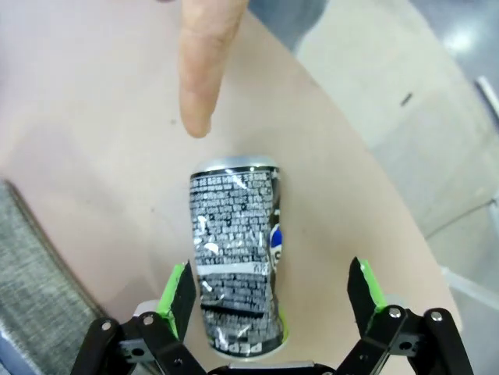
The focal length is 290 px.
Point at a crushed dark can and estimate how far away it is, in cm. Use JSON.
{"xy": [234, 250], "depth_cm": 13.8}
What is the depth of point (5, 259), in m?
0.141
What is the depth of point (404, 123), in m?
1.044
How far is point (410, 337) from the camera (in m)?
0.082
